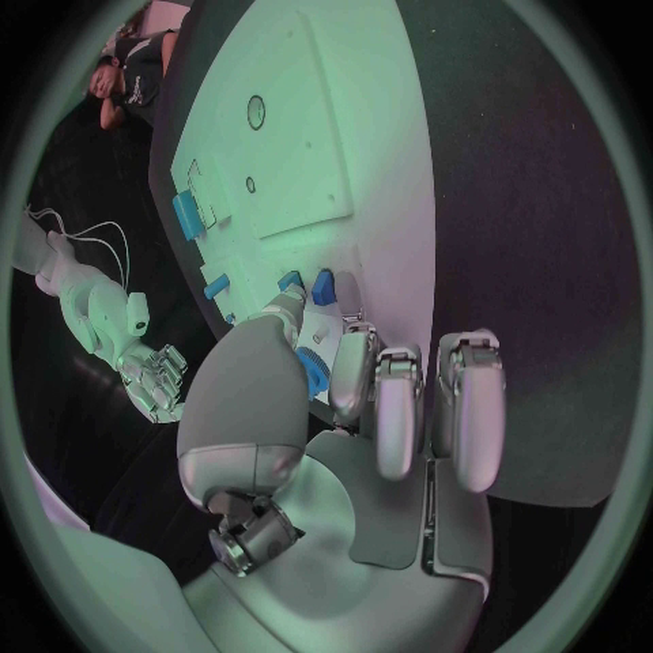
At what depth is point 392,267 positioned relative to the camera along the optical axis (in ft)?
0.380

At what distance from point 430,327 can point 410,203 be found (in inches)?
2.75

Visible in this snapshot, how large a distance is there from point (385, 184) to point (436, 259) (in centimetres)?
4.6

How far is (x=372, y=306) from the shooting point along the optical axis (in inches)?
5.57

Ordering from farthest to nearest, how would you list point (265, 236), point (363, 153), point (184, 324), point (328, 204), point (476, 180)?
point (184, 324)
point (265, 236)
point (328, 204)
point (363, 153)
point (476, 180)

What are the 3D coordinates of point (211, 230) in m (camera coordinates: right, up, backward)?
(-0.172, 0.113, -0.223)

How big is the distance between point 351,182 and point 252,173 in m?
0.089

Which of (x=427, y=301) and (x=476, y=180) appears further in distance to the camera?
(x=427, y=301)

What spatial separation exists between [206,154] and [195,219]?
0.095m

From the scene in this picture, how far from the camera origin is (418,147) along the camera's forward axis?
0.234 ft

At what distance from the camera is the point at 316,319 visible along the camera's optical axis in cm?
18.8

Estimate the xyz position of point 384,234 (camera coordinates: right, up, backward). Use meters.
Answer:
(0.035, 0.047, -0.108)

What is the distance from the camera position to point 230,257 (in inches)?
8.86

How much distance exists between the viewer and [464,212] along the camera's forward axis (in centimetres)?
7.6

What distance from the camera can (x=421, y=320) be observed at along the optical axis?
123 millimetres

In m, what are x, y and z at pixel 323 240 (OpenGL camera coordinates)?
(-0.005, 0.053, -0.134)

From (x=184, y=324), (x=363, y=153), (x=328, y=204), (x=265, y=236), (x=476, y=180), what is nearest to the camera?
(x=476, y=180)

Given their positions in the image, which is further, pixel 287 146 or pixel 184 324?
pixel 184 324

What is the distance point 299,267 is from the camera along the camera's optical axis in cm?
15.6

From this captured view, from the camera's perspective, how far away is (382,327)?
0.477 ft

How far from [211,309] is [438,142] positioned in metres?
0.517

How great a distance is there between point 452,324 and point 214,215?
9.40 inches

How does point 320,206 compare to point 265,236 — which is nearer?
point 320,206
